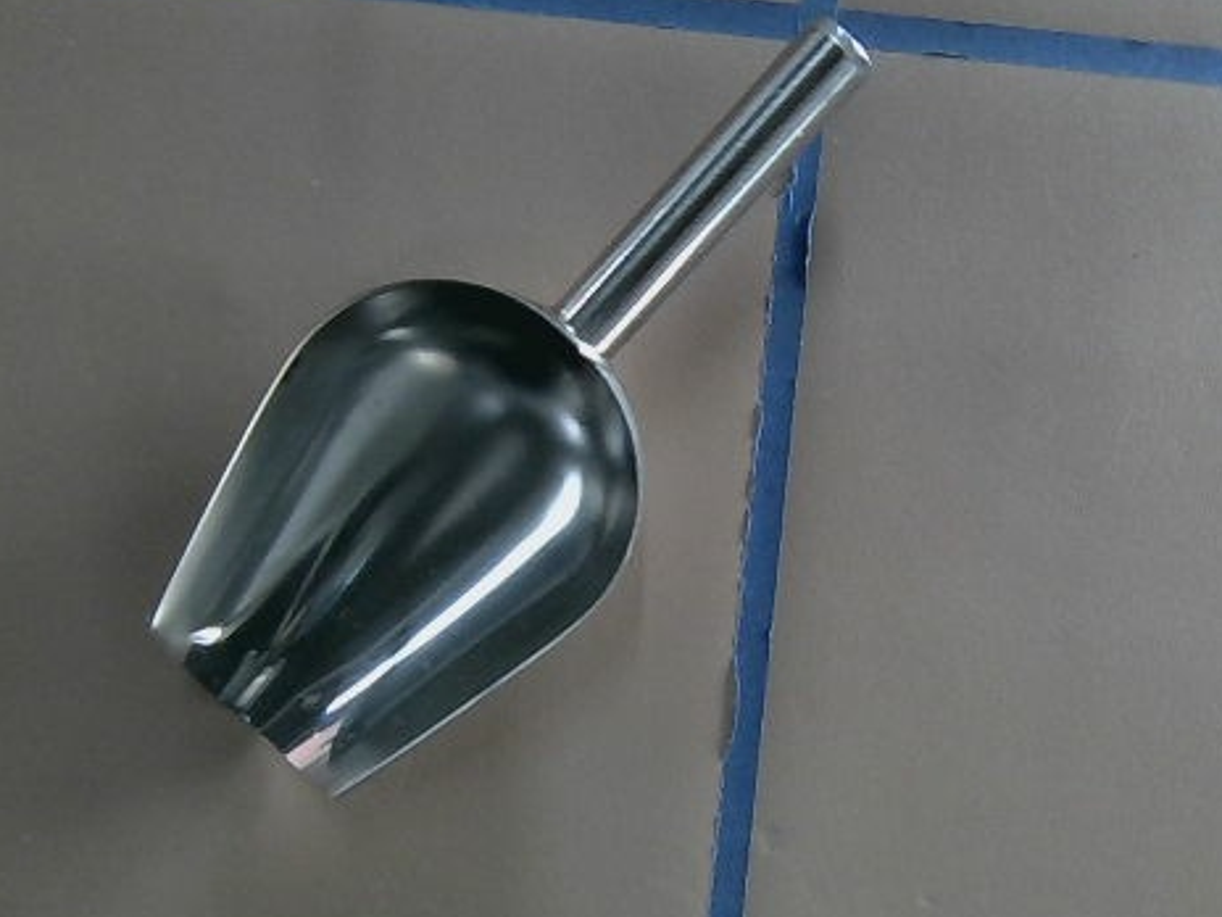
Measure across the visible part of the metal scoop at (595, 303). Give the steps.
Real size: about 23.2 cm
Edges: (241, 715), (836, 24)
Size in pixels = sqrt((836 - 241)^2 + (715 - 24)^2) = 912 px
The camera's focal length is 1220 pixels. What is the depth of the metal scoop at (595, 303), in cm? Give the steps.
Distance from the camera = focal length * real size / size in pixels = 1220 * 23.2 / 912 = 31.0 cm
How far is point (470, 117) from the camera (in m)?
0.34
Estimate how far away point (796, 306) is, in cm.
33.9
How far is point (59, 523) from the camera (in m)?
0.34
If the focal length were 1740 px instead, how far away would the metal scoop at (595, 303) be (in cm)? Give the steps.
Distance from the camera = focal length * real size / size in pixels = 1740 * 23.2 / 912 = 44.3 cm
